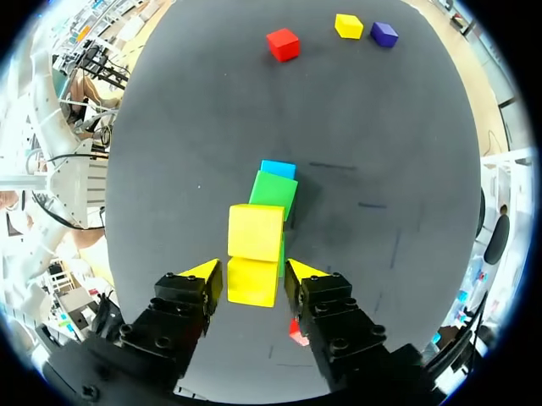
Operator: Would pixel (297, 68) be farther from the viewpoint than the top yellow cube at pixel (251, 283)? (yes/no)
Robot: yes
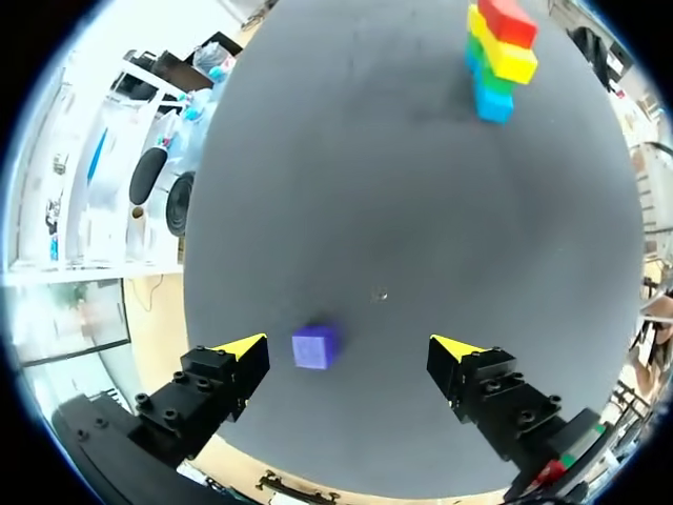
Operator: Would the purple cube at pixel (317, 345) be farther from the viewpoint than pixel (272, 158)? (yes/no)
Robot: no
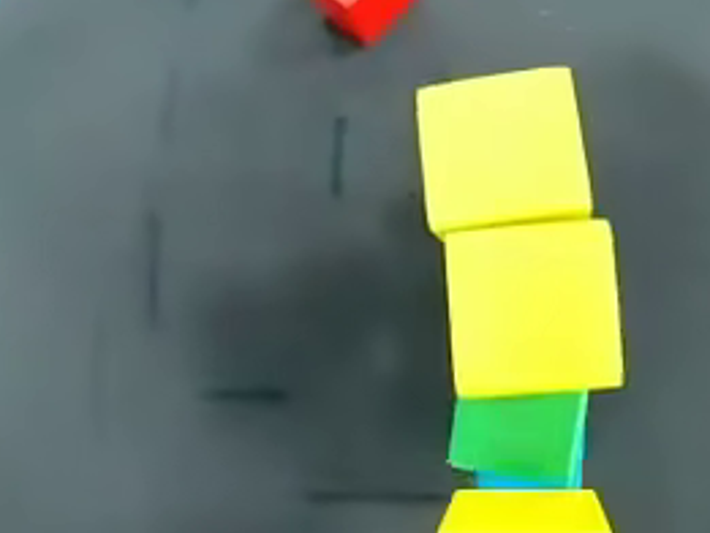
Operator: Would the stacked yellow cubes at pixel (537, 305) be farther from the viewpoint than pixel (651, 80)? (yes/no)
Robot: no
